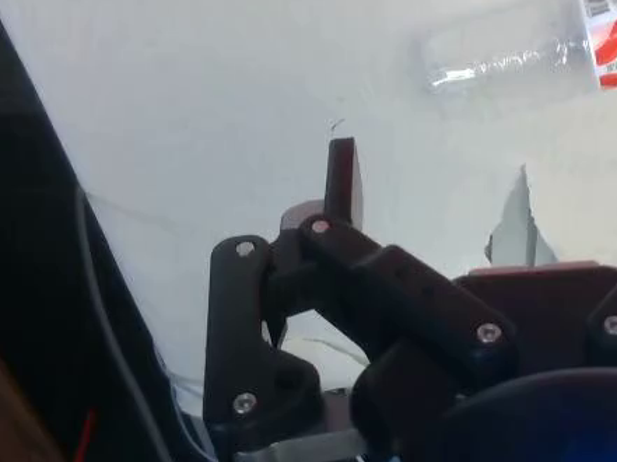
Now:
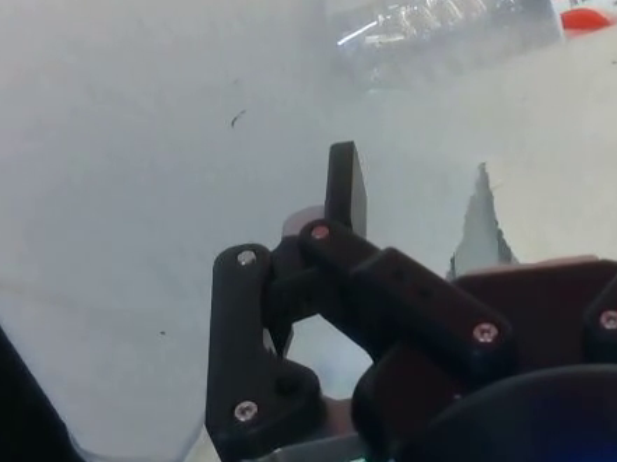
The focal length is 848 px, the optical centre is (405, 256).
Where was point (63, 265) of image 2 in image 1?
[182, 227]
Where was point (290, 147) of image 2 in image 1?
[375, 148]
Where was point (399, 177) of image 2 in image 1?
[457, 173]
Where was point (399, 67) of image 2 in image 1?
[467, 94]
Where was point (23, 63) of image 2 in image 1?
[178, 78]
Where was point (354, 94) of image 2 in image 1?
[430, 111]
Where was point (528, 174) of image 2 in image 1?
[557, 175]
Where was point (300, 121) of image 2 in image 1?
[385, 129]
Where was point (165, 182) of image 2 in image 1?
[274, 169]
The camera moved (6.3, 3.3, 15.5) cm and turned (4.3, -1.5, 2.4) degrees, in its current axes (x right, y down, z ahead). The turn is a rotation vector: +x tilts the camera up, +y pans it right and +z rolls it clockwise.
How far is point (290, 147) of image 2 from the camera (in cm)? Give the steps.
In image 1: (375, 148)
Lens distortion: small
Without the rotation = (375, 148) rotated by (-4.3, 1.5, -2.4) degrees = (394, 213)
Disparity in x = 394 - 290 = 104 px
Pixels from centre = 394 - 405 = -11 px
Depth = (focal length * move right - pixels from centre * move ahead) / disparity = (848 * 6.3 - (-11) * 15.5) / 104 = (5342.4 - (-170.5)) / 104 = 5512.9 / 104 = 53.0 cm
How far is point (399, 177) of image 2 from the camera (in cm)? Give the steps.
In image 1: (457, 173)
Lens distortion: small
Without the rotation = (457, 173) rotated by (-4.3, 1.5, -2.4) degrees = (477, 234)
Disparity in x = 477 - 399 = 78 px
Pixels from centre = 477 - 405 = 72 px
Depth = (focal length * move right - pixels from centre * move ahead) / disparity = (848 * 6.3 - 72 * 15.5) / 78 = (5342.4 - 1116) / 78 = 4226.4 / 78 = 54.2 cm
